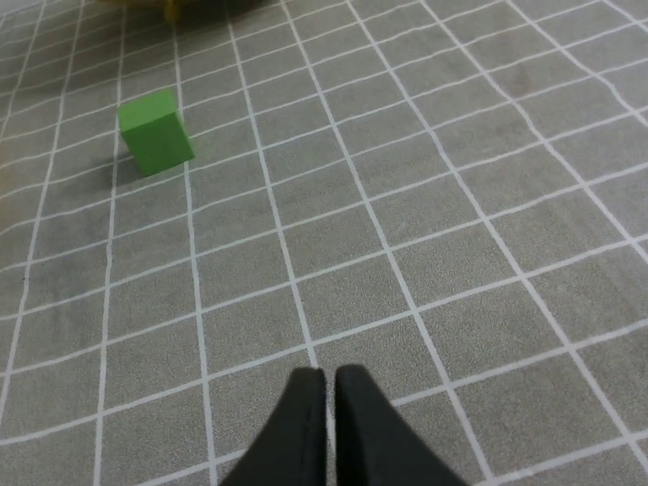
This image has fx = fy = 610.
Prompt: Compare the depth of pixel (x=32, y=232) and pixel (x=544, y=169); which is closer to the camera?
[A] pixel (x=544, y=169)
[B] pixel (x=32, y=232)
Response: A

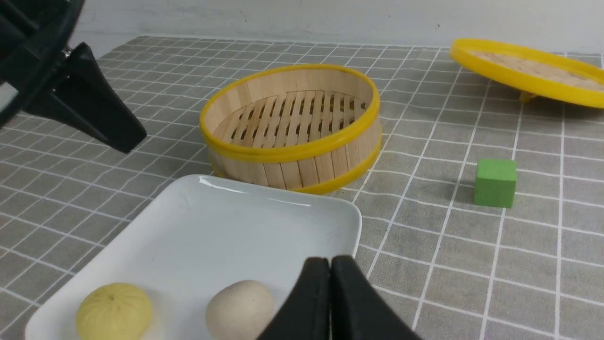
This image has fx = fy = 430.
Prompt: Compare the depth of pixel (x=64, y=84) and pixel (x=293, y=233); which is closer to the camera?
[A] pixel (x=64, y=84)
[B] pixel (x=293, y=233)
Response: A

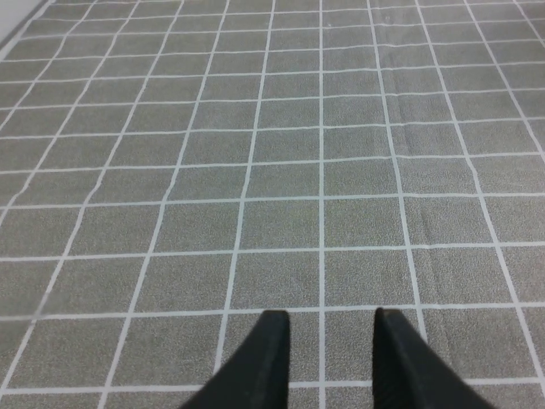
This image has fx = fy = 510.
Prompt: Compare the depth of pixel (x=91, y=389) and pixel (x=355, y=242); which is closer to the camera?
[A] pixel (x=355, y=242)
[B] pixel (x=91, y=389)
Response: B

